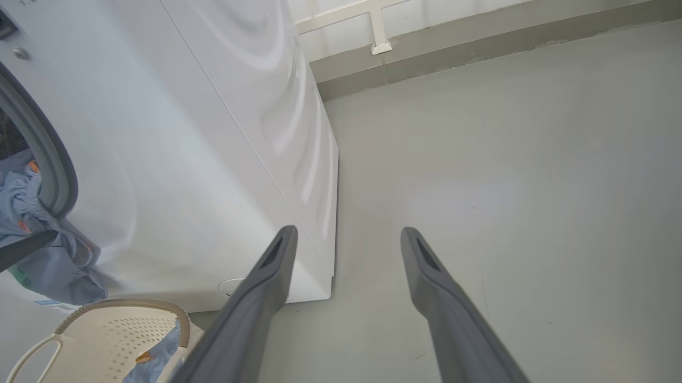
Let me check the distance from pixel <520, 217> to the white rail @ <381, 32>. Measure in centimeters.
~73 centimeters
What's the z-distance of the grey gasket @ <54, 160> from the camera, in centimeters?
I'd estimate 23 centimeters.
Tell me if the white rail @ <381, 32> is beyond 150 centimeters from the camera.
No.
